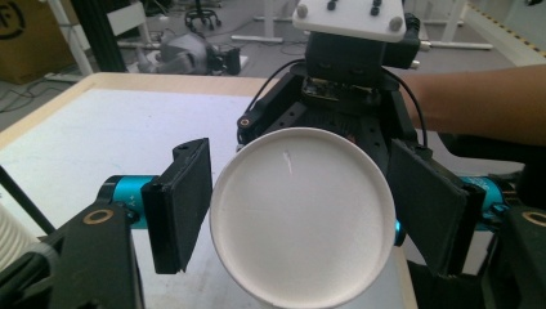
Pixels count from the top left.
[request] Which sits closer to the camera, pixel (129, 170) or pixel (214, 26), in this frame?
[1] pixel (214, 26)
[2] pixel (129, 170)
[reply] [2]
[request] If you stretched a string from pixel (244, 23) straight to pixel (129, 170), how long would it be?
[1] 1548 mm
[2] 3095 mm
[reply] [2]
[request] I want to know how far pixel (527, 25) is from the camera.
[1] 4798 mm
[2] 8394 mm
[3] 14685 mm
[4] 2742 mm
[reply] [4]
[request] How far off is pixel (348, 165) from whoever took this picture?
[1] 181 mm
[2] 388 mm
[3] 85 mm
[reply] [3]
[request] Pixel (244, 23) and pixel (329, 41): which is further from the camera?
[1] pixel (329, 41)
[2] pixel (244, 23)
[reply] [2]
